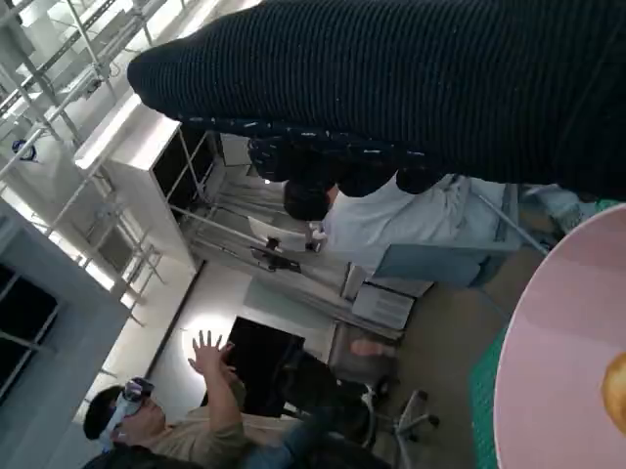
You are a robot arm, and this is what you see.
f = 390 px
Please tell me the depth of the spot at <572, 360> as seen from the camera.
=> About 29.3 cm.
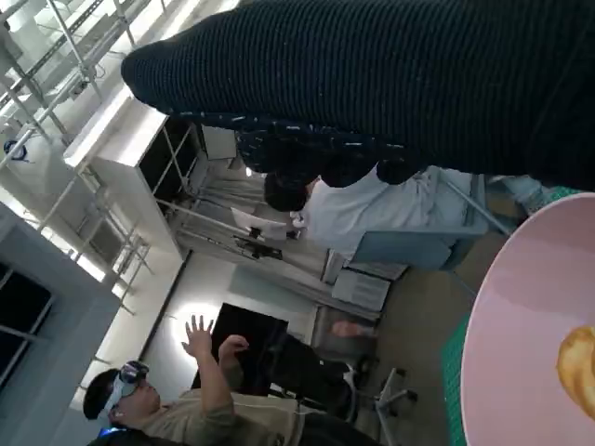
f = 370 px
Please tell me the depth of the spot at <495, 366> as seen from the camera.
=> About 30.1 cm.
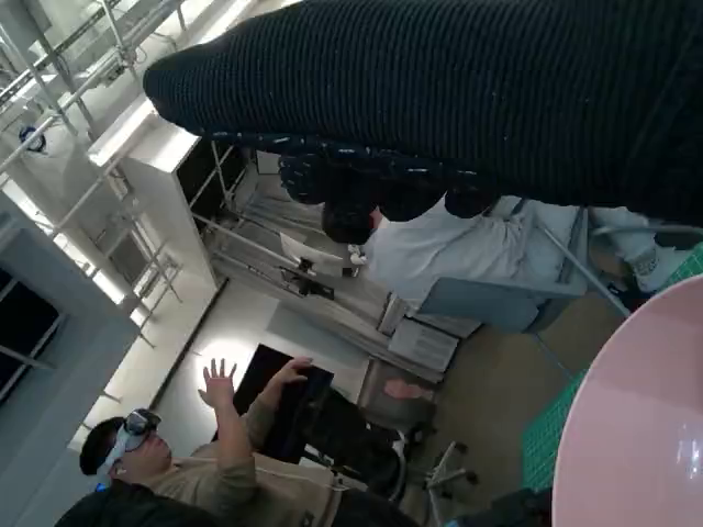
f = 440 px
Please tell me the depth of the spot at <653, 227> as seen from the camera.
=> About 134.1 cm.
